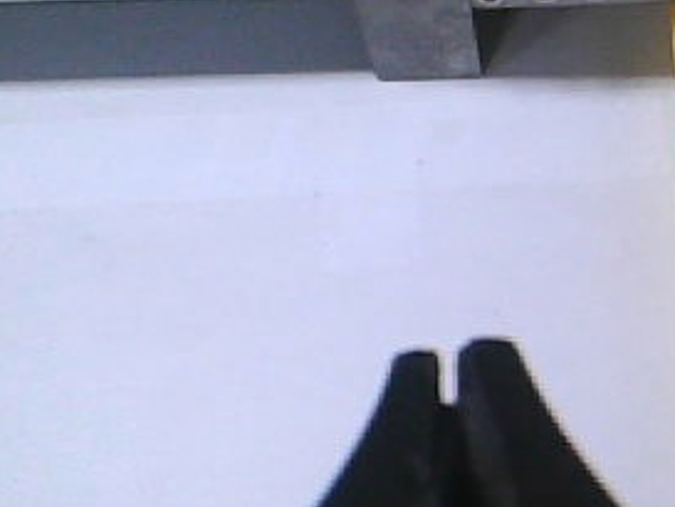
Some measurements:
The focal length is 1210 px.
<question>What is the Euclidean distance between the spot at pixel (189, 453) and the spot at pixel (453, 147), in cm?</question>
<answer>About 11.7 cm</answer>
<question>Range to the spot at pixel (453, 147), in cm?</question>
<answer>About 37.1 cm</answer>
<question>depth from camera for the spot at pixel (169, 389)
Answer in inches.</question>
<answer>About 14.2 in</answer>
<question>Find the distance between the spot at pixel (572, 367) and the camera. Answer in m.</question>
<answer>About 0.339 m</answer>
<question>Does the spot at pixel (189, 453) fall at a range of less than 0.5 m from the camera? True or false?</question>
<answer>True</answer>
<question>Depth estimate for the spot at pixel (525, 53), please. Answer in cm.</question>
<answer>About 37.8 cm</answer>
